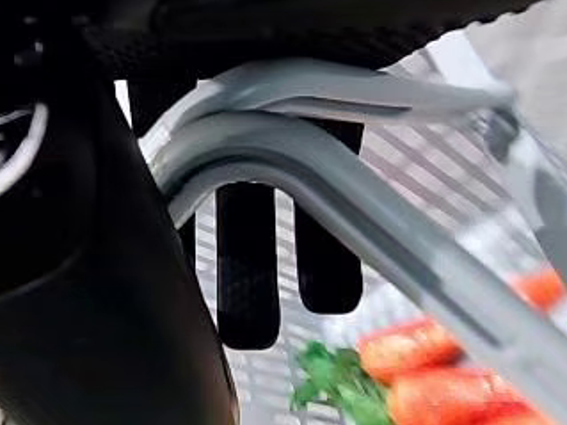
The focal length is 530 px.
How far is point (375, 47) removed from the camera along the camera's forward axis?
0.252ft

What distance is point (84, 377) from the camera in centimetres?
5.7

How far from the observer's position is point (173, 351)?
6.2cm

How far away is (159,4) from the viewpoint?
2.03 inches

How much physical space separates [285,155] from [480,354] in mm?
46

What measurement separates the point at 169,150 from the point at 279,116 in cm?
1.8

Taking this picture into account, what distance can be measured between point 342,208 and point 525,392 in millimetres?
44

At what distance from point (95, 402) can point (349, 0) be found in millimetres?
52

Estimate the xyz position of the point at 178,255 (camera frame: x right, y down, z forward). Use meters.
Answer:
(-0.013, 0.005, 0.063)

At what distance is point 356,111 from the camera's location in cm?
9.7

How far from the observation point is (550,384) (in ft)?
0.308

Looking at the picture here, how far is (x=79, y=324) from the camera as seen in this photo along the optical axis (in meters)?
0.052

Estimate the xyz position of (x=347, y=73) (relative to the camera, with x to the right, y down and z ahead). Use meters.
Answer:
(0.009, -0.022, 0.088)

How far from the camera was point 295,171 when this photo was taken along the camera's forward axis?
8.6 centimetres

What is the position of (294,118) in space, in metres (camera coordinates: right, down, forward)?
(0.001, -0.015, 0.088)

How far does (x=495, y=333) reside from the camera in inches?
3.56

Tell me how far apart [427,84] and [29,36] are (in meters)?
0.088
